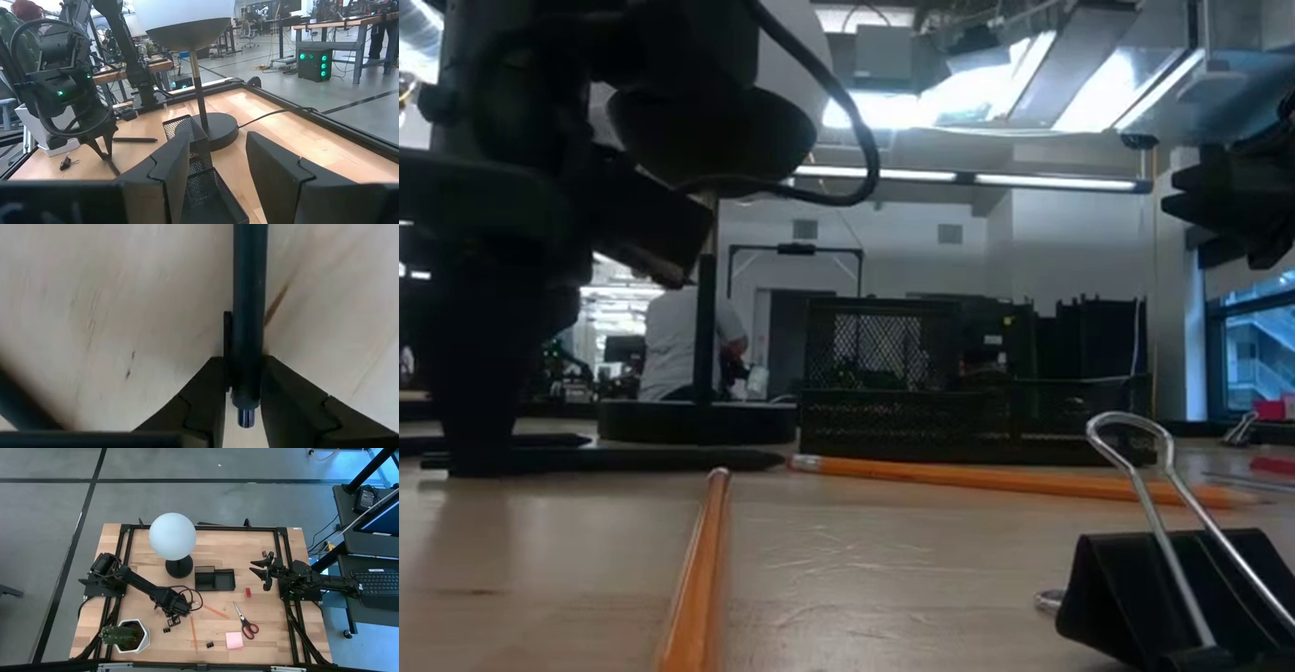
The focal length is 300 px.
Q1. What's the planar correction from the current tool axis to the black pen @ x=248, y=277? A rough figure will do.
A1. 0 cm to the right, then 3 cm up

